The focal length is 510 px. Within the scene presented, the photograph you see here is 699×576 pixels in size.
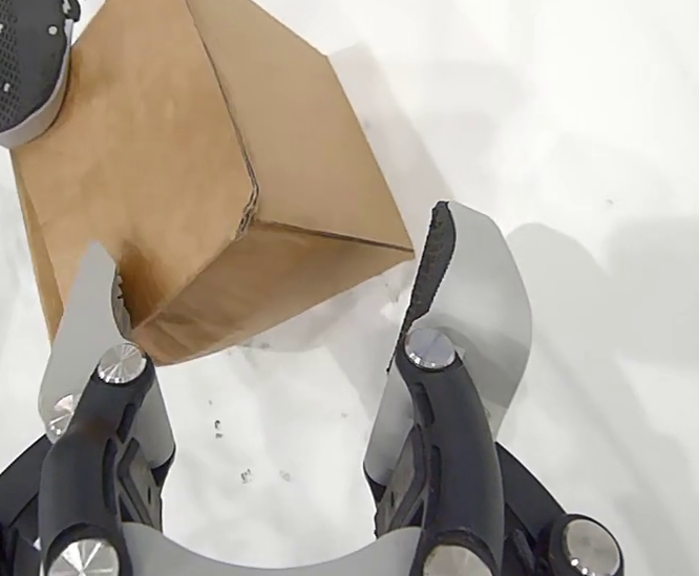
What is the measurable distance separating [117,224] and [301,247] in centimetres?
4.7

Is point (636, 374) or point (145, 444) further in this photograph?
point (636, 374)

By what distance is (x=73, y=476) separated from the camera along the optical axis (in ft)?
0.224

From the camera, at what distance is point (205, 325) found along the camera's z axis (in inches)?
5.06

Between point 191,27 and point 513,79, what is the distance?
3.46 inches

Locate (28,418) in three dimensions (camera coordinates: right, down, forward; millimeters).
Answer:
(-173, 70, 259)

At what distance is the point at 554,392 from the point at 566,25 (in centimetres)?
9.7

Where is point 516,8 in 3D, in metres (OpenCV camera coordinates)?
(0.047, -0.078, 0.137)

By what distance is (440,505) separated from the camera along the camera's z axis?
6.7 cm

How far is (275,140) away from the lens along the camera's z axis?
0.113 meters

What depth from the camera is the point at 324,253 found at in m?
0.124

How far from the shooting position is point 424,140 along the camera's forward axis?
0.497 feet

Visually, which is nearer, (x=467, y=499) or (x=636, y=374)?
(x=467, y=499)

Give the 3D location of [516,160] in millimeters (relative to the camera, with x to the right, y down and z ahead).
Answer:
(45, -35, 139)

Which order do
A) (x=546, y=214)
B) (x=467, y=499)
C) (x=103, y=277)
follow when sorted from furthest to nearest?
(x=546, y=214) → (x=103, y=277) → (x=467, y=499)

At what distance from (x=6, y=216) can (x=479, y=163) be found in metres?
0.271

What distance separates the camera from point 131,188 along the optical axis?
116 mm

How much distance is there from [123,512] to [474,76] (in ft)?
0.446

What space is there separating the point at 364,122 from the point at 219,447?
0.429 feet

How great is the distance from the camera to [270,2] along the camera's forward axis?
0.584 feet

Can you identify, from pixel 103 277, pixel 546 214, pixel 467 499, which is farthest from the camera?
pixel 546 214

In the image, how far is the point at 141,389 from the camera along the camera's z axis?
0.280ft

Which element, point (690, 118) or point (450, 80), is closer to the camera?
point (690, 118)
